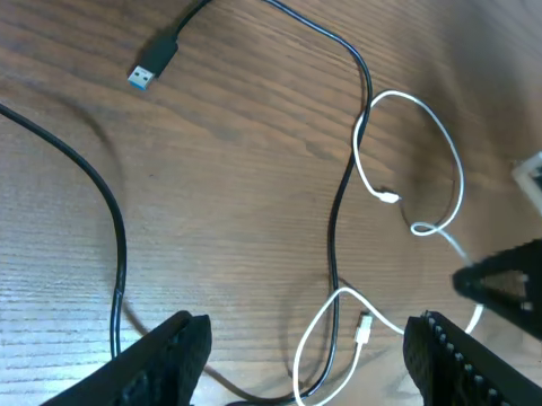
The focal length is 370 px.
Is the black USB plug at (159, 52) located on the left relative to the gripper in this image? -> Yes.
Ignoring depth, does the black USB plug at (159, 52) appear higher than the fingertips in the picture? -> Yes.
